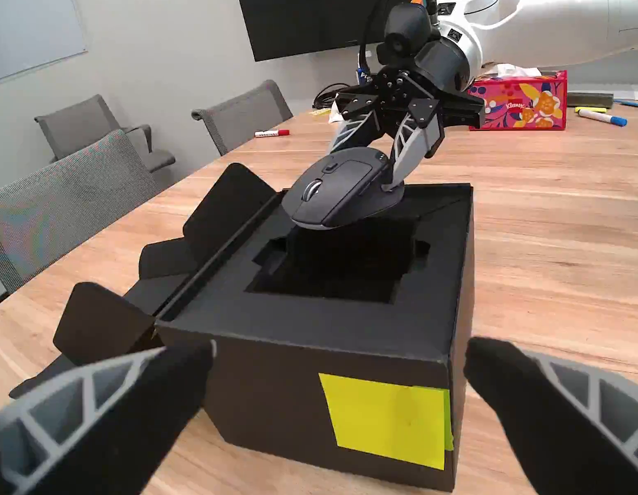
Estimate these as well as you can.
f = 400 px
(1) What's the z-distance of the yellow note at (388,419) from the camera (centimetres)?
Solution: ~24.6 cm
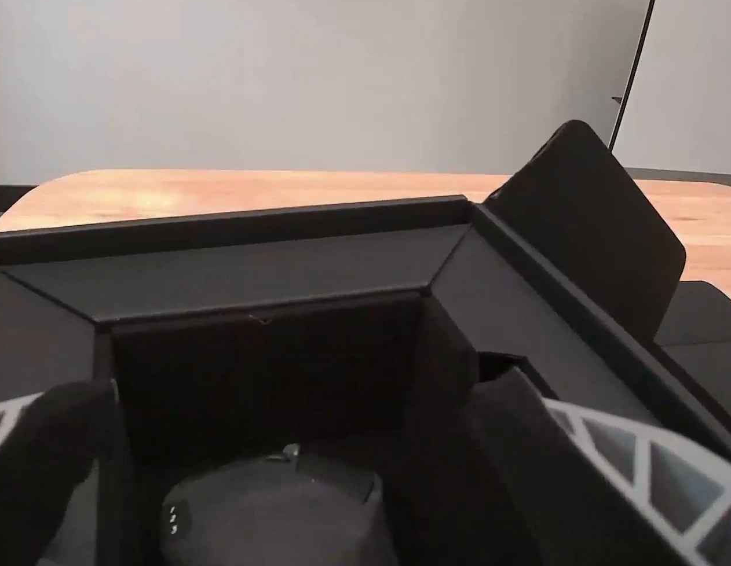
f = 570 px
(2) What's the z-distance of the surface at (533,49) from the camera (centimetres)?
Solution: ~184.4 cm
